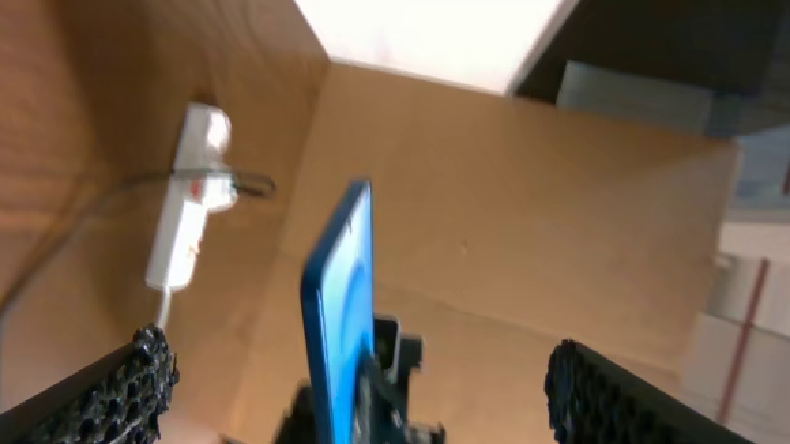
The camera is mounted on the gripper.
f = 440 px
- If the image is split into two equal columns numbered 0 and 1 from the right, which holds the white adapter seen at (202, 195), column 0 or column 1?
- column 1
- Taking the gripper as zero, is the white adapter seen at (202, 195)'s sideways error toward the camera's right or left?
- left
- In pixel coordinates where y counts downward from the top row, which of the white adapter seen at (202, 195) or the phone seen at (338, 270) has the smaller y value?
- the white adapter
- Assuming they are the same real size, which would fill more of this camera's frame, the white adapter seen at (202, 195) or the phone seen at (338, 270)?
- the phone
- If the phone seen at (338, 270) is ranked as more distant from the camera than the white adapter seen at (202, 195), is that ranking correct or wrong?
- wrong
